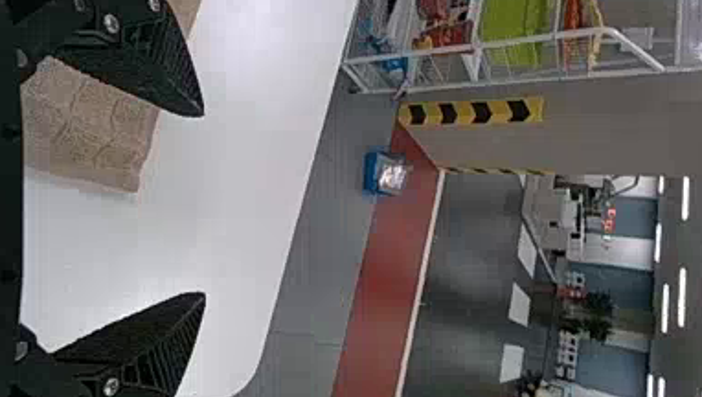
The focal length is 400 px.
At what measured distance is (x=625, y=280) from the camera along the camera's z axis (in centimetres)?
1103.3

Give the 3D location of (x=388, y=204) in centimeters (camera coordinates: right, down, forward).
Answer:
(22.8, 4.0, 241.5)

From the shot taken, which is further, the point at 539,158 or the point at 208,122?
the point at 539,158

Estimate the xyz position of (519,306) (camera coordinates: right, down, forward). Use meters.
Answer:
(2.738, 1.754, 6.417)

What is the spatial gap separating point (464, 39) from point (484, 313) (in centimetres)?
373.2

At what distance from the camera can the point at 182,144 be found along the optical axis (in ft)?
1.08

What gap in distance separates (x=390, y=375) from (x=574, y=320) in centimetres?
1131.1

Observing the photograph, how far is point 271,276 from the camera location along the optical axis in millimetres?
426

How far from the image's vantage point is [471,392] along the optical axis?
4340mm

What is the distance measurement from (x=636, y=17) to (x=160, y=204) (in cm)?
232.3

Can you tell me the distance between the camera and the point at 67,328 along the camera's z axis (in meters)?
0.27

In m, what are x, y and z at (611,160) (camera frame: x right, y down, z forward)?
(1.468, -0.212, 2.216)

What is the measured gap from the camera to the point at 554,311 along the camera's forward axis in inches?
393.00

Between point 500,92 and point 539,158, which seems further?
point 539,158

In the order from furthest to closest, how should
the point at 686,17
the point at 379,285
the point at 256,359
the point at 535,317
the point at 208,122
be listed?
the point at 535,317 → the point at 379,285 → the point at 686,17 → the point at 256,359 → the point at 208,122

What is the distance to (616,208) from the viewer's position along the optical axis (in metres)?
11.07

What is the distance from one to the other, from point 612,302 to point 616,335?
3.010ft

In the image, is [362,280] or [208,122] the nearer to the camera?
[208,122]

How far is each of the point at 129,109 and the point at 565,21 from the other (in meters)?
1.47

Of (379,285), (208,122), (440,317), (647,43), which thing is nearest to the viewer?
(208,122)

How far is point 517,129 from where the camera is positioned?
7.133 feet

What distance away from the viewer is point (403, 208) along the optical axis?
259.1 cm

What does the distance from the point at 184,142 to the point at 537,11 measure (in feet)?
5.06
